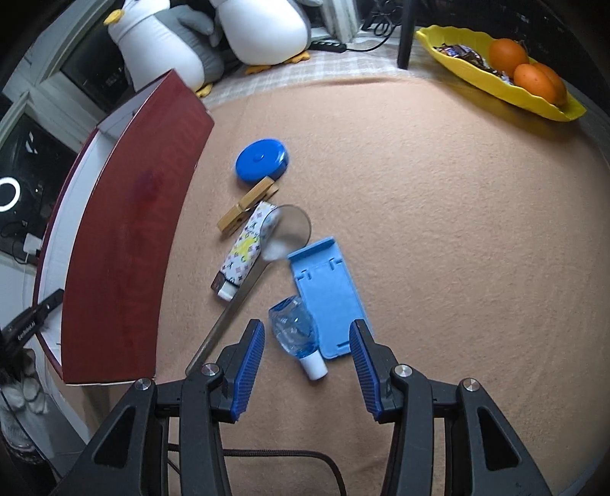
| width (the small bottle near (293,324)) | 2.5 cm. |
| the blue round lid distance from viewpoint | 19.3 cm. |
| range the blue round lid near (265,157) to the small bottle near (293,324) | 14.4 cm. |
